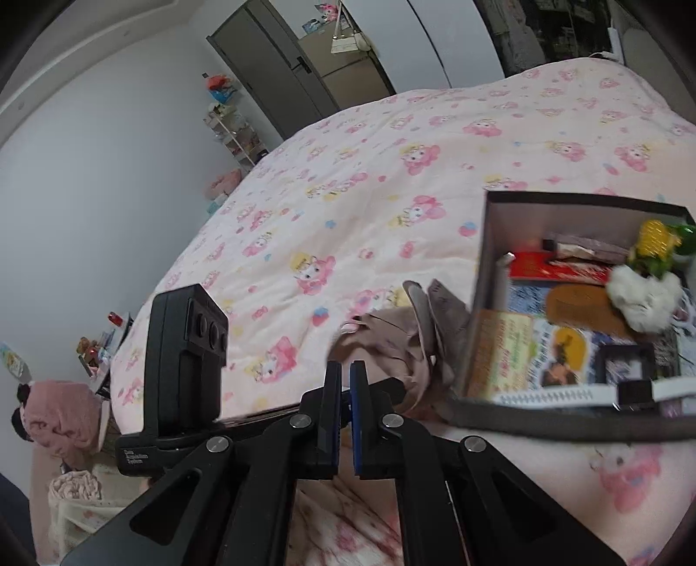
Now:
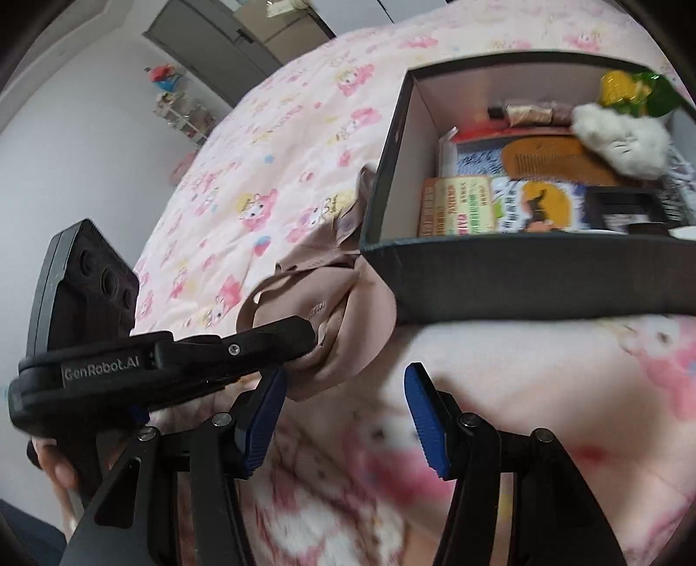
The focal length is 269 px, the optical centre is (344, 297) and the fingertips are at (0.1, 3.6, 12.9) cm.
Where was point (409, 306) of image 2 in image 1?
[458, 420]
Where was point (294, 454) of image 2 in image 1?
[352, 508]
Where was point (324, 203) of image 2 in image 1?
[386, 295]
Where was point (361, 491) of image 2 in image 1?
[398, 538]
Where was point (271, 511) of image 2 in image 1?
[333, 551]
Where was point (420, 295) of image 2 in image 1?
[472, 418]
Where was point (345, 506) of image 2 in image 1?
[385, 546]
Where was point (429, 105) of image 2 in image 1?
[495, 227]
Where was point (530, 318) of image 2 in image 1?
[536, 437]
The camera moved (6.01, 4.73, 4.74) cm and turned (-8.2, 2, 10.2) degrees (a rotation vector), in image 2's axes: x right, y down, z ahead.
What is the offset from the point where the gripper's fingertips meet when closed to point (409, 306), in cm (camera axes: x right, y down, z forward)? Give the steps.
Same point in image 1: (458, 420)
Lens distortion: too large to triangulate
Estimated depth: about 14.6 cm
Right of the camera = (x - centre x) * depth / focal length = (409 - 344) * 14.6 / 269 = 3.5 cm
Down from the camera = (y - centre y) * depth / focal length = (306 - 297) * 14.6 / 269 = 0.5 cm
Offset = (right, down, depth) - fingertips = (3.5, 0.5, 14.6) - (0.1, 3.6, 12.9) = (3.4, -3.1, 1.7) cm
Between the fingers? no
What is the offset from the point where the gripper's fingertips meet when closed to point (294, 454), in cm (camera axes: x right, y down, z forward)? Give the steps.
Same point in image 1: (352, 508)
Lens distortion: too large to triangulate
Estimated depth: about 14.9 cm
Right of the camera: about -3.2 cm
Down from the camera: about 10.0 cm
Offset = (right, down, depth) - fingertips = (-3.2, 10.0, 14.9) - (0.1, 3.6, 12.9) = (-3.3, 6.4, 2.0) cm
Between the fingers? no
